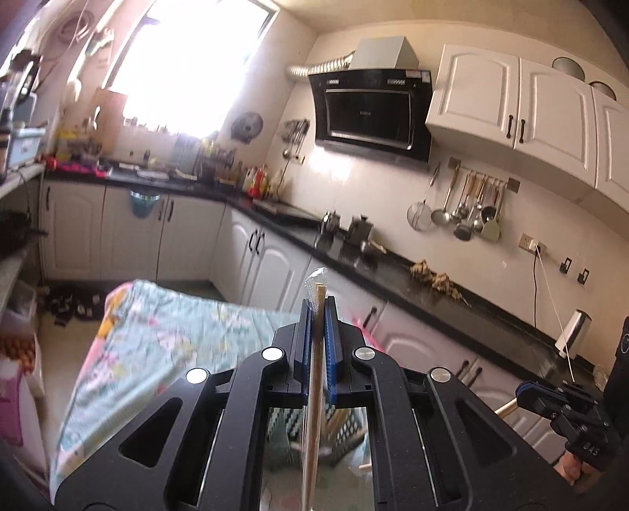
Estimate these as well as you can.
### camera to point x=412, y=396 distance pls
62 mm

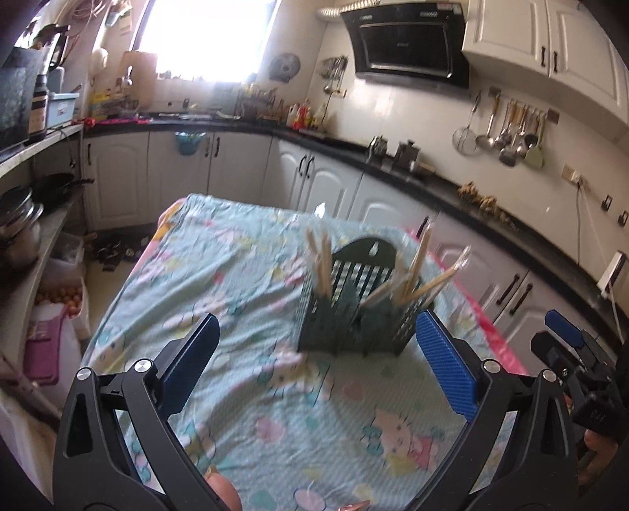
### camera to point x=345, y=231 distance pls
704 mm

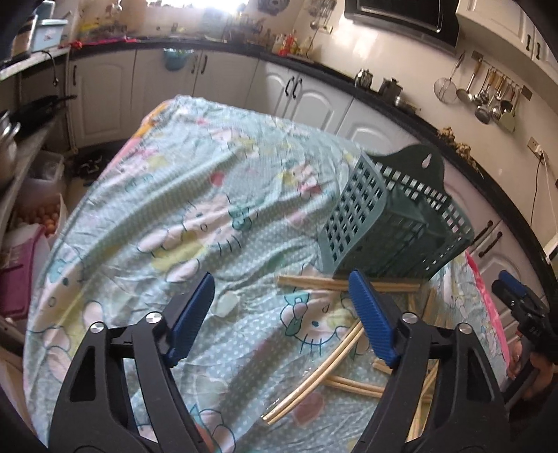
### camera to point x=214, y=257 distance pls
198 mm

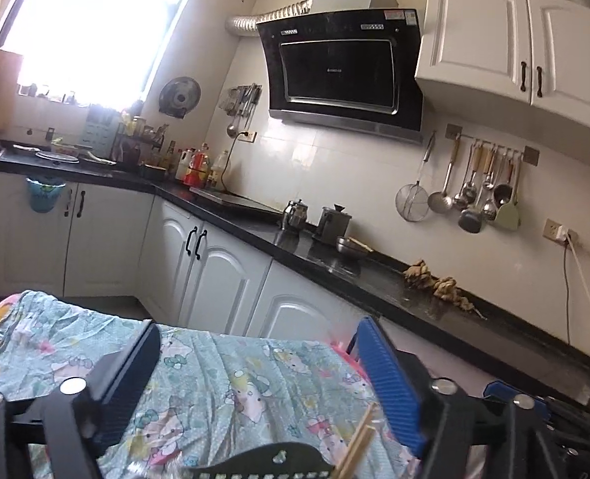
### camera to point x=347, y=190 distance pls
1468 mm

